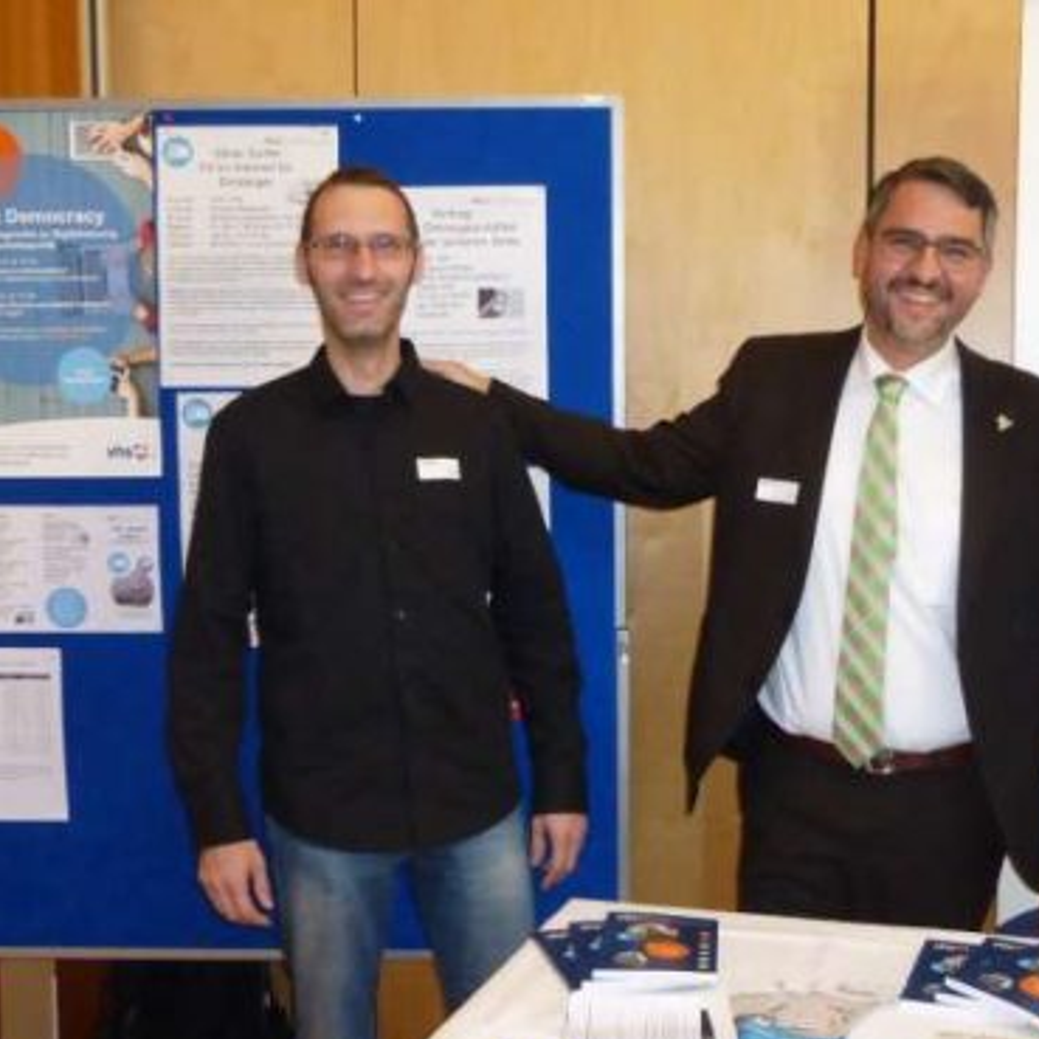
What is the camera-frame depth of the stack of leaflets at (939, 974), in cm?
156.2
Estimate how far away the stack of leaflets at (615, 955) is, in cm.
160.7
